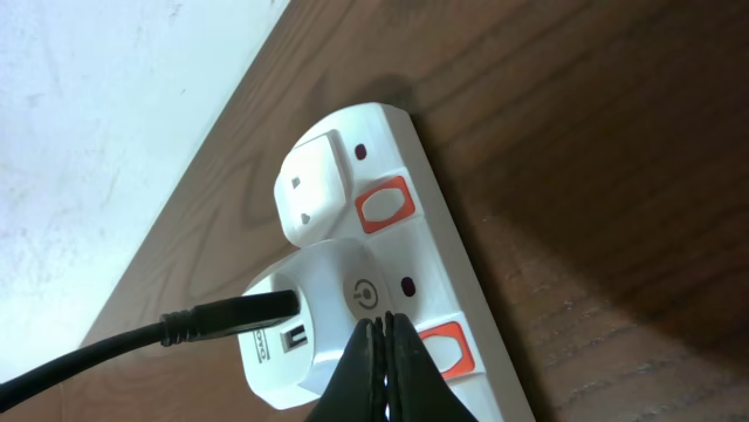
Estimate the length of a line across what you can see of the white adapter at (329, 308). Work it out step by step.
Actual span ≈ 9.2 cm
Edges: (240, 346), (465, 253)
Span in the image = √((465 − 240)² + (346 − 253)²) = 243 px
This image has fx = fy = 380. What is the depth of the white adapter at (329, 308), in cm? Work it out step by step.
Distance from the camera = focal length × actual span ÷ span in the image = 380 × 9.2 ÷ 243 = 14.4 cm
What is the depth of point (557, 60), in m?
0.12
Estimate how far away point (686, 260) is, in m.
0.10
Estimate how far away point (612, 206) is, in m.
0.11
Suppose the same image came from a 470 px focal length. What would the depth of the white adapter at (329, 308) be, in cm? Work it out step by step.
Distance from the camera = focal length × actual span ÷ span in the image = 470 × 9.2 ÷ 243 = 17.8 cm
